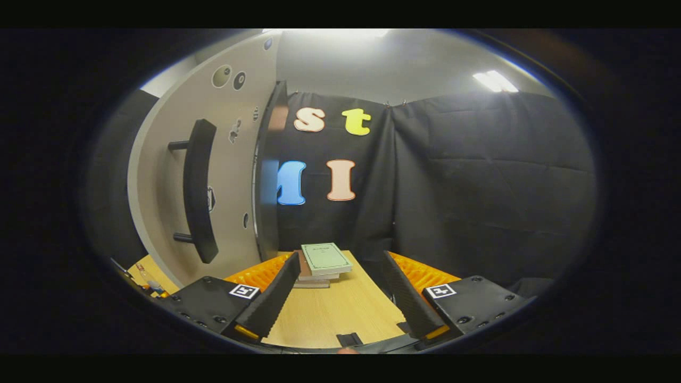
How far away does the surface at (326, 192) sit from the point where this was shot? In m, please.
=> 1.005
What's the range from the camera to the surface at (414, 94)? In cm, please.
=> 96.2
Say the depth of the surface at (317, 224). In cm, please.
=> 105.8
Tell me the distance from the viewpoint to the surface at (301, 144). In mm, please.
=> 896
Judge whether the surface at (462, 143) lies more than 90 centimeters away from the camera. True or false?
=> False
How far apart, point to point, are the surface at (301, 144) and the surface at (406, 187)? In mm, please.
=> 637
